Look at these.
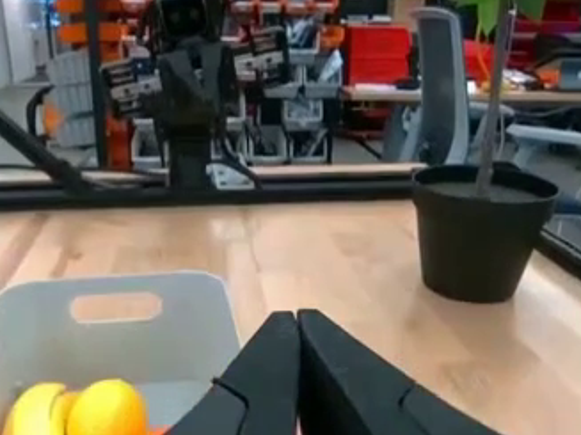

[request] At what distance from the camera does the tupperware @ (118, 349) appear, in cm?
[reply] 37.2
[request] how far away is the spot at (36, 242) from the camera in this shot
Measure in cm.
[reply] 60.6
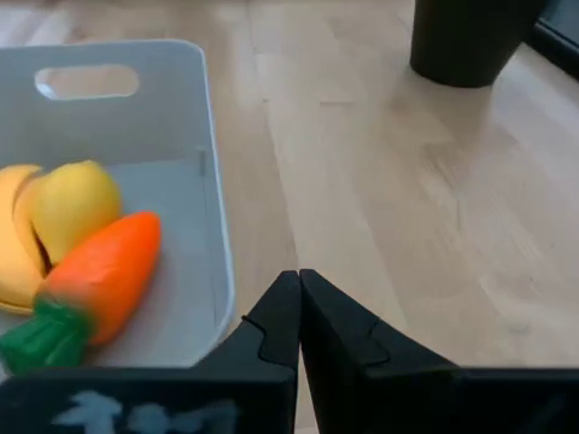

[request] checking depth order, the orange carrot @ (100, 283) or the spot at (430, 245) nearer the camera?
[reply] orange carrot @ (100, 283)
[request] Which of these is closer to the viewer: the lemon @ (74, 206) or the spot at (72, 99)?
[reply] lemon @ (74, 206)
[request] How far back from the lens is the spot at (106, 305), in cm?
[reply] 16.3
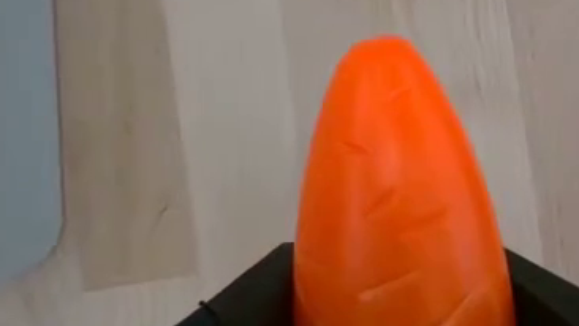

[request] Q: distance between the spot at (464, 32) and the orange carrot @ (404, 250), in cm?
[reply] 16.4
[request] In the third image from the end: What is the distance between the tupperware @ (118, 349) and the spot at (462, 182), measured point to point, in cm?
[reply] 37.3
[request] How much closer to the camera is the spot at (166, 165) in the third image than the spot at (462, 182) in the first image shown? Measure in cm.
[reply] 35.8
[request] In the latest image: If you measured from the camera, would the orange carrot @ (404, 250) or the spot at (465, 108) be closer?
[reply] orange carrot @ (404, 250)
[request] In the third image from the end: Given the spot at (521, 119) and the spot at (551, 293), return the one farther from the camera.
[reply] spot at (521, 119)
